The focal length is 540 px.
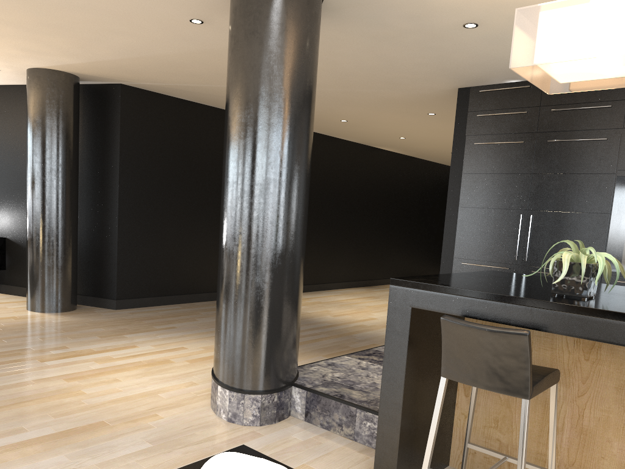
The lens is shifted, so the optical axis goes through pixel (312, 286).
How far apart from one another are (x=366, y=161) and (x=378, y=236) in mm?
1535

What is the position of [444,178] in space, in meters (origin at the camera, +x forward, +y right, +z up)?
(12.70, 3.11, 2.55)

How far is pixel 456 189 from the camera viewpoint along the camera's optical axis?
561 cm

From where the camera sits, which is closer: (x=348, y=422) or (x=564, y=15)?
(x=564, y=15)

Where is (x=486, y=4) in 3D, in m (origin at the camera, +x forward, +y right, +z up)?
(3.43, 1.11, 1.79)

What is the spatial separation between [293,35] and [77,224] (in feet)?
14.4

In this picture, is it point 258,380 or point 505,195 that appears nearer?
point 258,380

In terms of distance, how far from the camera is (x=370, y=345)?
578cm

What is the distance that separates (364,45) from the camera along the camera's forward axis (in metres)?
4.40

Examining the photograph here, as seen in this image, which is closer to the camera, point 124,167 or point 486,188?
point 486,188

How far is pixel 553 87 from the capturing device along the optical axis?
2795 mm

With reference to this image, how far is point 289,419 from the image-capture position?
3539mm

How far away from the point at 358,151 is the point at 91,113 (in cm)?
499

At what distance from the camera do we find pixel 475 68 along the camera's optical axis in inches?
190

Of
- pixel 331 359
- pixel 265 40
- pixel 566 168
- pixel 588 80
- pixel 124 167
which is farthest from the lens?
pixel 124 167

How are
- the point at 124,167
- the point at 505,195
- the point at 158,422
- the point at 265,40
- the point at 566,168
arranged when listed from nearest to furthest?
1. the point at 265,40
2. the point at 158,422
3. the point at 566,168
4. the point at 505,195
5. the point at 124,167

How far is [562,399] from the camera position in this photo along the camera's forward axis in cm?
260

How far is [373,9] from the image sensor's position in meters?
3.63

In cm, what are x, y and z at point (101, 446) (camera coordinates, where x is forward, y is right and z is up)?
(296, -116, -88)

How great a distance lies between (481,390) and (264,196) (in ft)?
5.39

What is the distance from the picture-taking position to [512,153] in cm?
520

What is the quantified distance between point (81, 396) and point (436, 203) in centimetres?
1027

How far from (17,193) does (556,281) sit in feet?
23.0
